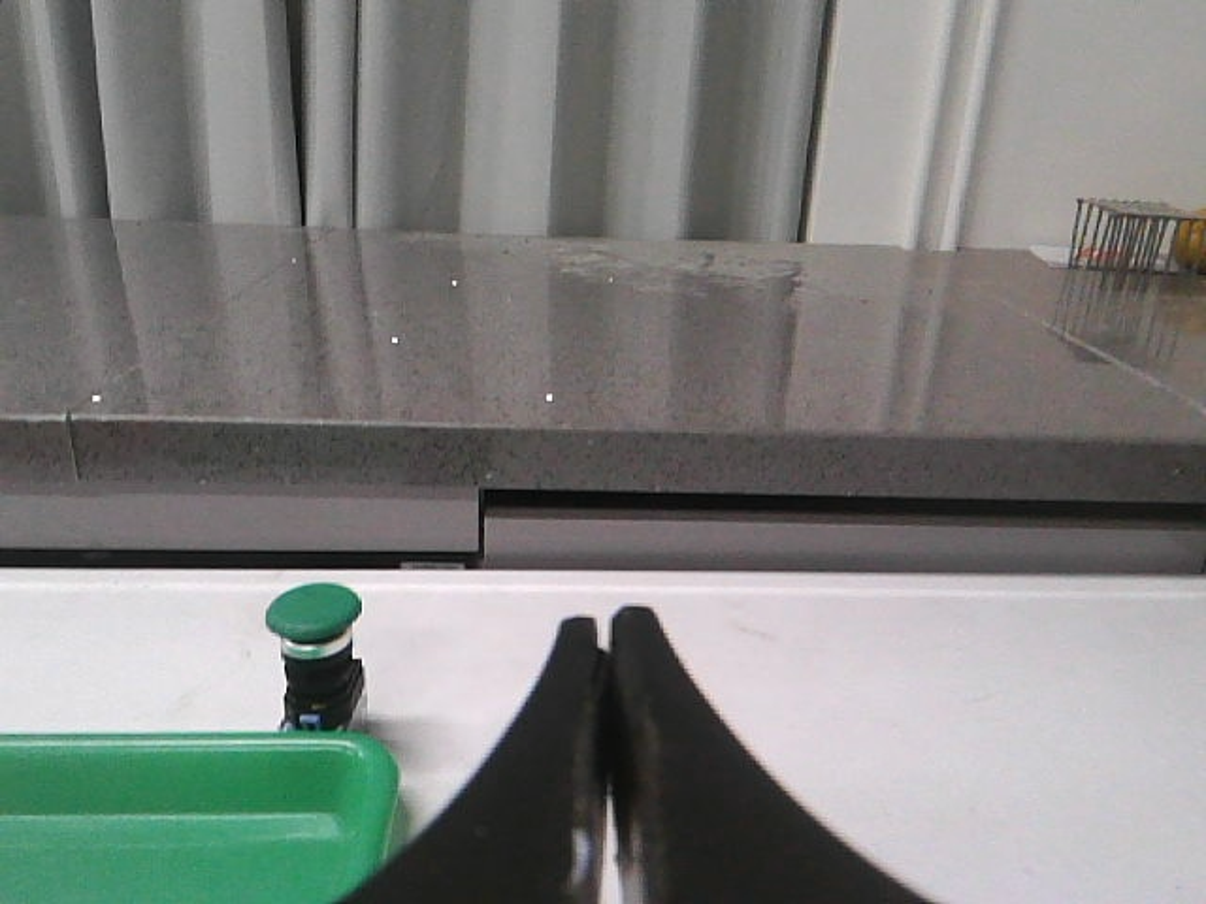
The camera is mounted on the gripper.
With the gripper opened to 0.09 m, will the green cap fit between the fingers? Write 1 for yes and 0 for no. 1
